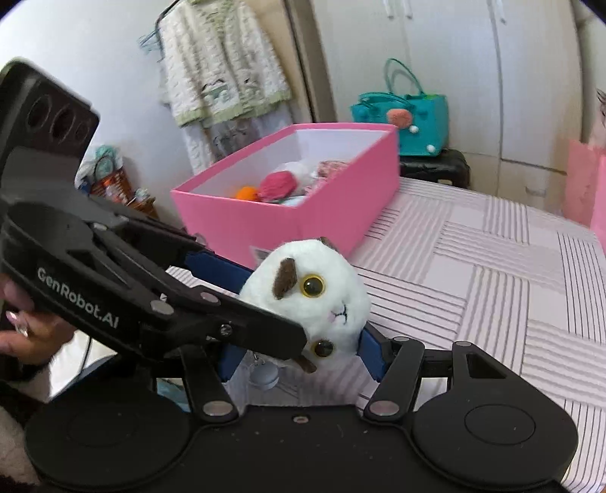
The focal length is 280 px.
- Measure how much further back the point at (226, 90) is relative to the point at (230, 270).
- 82.6 cm farther.
- Tell me: the point at (313, 368) or the point at (416, 70), which is nearer the camera?
- The point at (313, 368) is in front.
- I need to know which of the point at (410, 237) and the point at (275, 137) is farther from the camera.
- It would be the point at (275, 137).
- What depth does the camera see the point at (233, 289) at?
- 17.9 cm from the camera.
